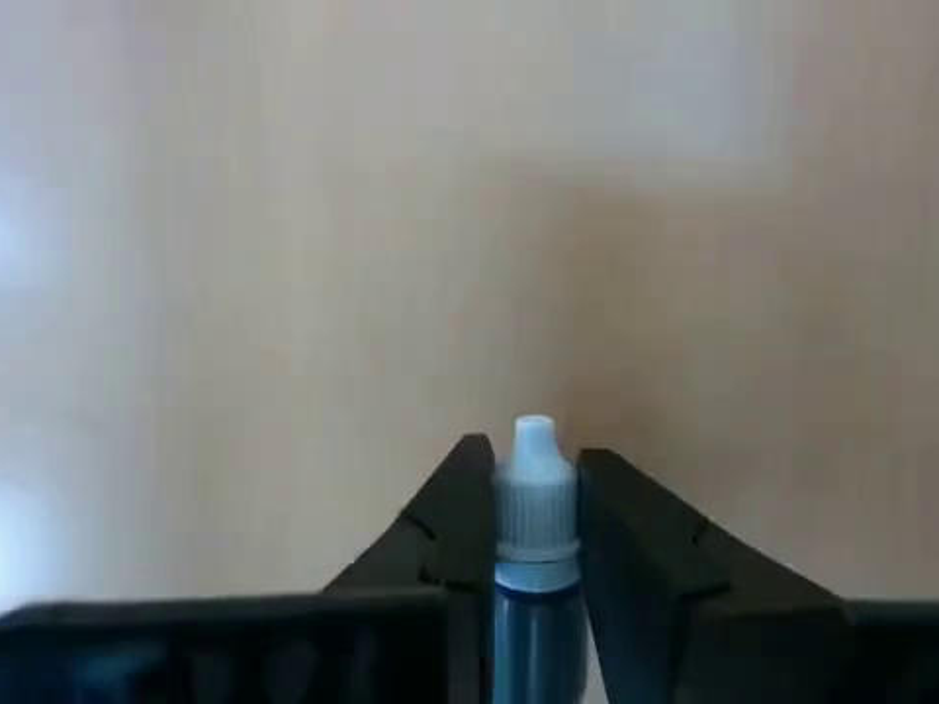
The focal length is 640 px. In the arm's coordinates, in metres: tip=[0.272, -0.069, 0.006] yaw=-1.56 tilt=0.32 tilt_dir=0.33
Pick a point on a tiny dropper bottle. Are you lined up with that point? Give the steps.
Tiny dropper bottle: pixel (535, 513)
Going straight down, the gripper lands at: (543, 468)
Offset right in the image ≈ 0.000 m
Offset up in the image ≈ -0.001 m
Image right, in the arm's axes = (cos(yaw), sin(yaw)) = (cos(-1.56), sin(-1.56)) = (0.011, -1.000)
Image up, in the arm's axes = (-sin(yaw), cos(yaw)) = (1.000, 0.011)
Move = offset right * image right + offset up * image up = 0.000 * (0.011, -1.000) + (-0.001) * (1.000, 0.011) = (-0.001, 0.000) m
Goal = tip + move = (0.272, -0.069) + (-0.001, 0.000) = (0.271, -0.069) m
Distance to move = sqrt((-0.001)^2 + 0.000^2) = 0.001 m
Lined up (within 0.02 m)? 0.001 < 0.02, so yes
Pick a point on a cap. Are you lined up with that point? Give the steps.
Cap: pixel (535, 573)
Going straight down, the gripper lands at: (543, 468)
Offset right in the image ≈ 0.000 m
Offset up in the image ≈ -0.010 m
Image right, in the arm's axes = (cos(yaw), sin(yaw)) = (cos(-1.56), sin(-1.56)) = (0.011, -1.000)
Image up, in the arm's axes = (-sin(yaw), cos(yaw)) = (1.000, 0.011)
Move = offset right * image right + offset up * image up = 0.000 * (0.011, -1.000) + (-0.010) * (1.000, 0.011) = (-0.010, 0.000) m
Goal = tip + move = (0.272, -0.069) + (-0.010, 0.000) = (0.262, -0.069) m
Distance to move = sqrt((-0.010)^2 + 0.000^2) = 0.010 m
Lined up (within 0.02 m)? 0.010 < 0.02, so yes
